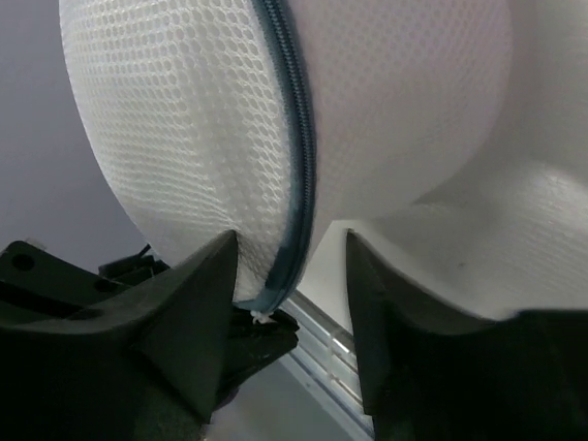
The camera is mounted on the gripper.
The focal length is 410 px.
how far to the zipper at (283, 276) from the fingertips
17 millimetres, roughly.
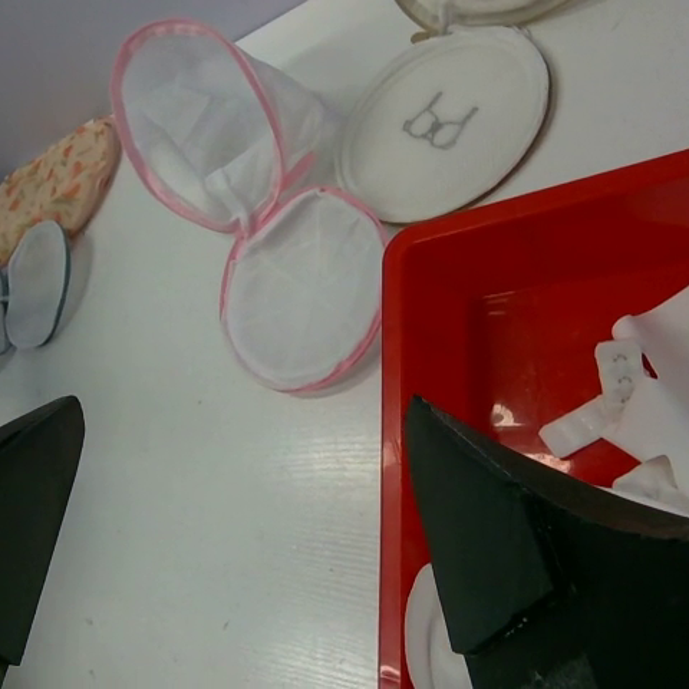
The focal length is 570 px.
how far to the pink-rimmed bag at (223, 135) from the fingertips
408 millimetres, roughly.
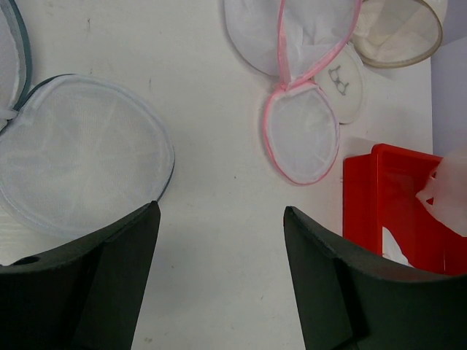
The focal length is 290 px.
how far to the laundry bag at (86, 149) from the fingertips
204 millimetres, roughly.
